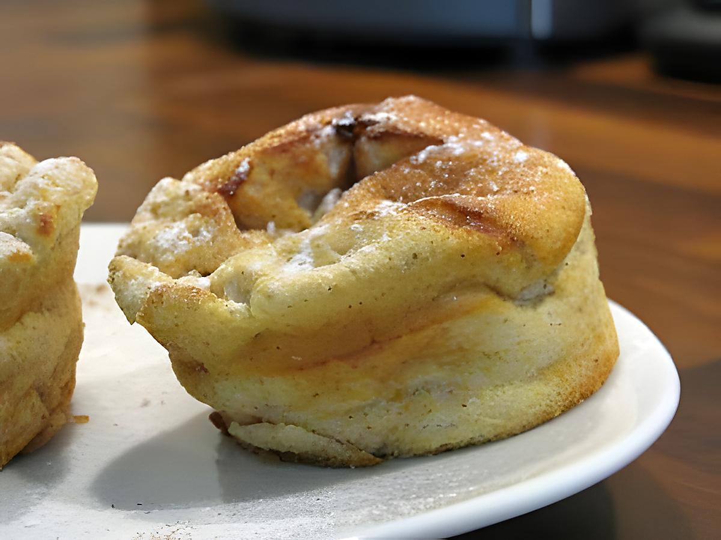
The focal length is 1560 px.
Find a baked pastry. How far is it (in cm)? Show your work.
Pixel: (372, 284)
Opposite edges: (112, 277), (602, 291)
Apparent size = sqrt((602 - 112)^2 + (291 - 277)^2) = 490 px
True size ≈ 7.2 cm
Distance from the camera = focal length * true size / apparent size = 1560 * 7.2 / 490 = 22.9 cm
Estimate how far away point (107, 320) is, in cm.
27.6
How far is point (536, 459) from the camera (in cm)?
22.2
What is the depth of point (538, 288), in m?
0.234
